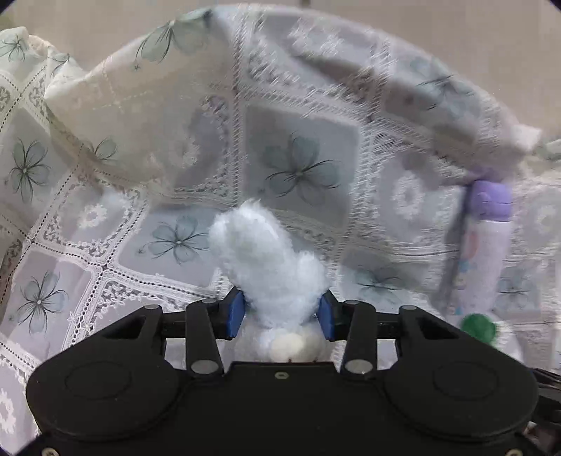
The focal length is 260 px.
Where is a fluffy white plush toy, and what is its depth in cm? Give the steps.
Location: (283, 284)
Edge pixels: (240, 289), (325, 271)
Apparent span = √((325 − 240)² + (289 − 271)²) = 87 px
Real span ≈ 4.6 cm
Depth = focal length × real span ÷ apparent span = 260 × 4.6 ÷ 87 = 13.7 cm
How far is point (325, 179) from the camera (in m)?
0.23
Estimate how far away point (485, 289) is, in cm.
23.8
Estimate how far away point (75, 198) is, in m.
0.25
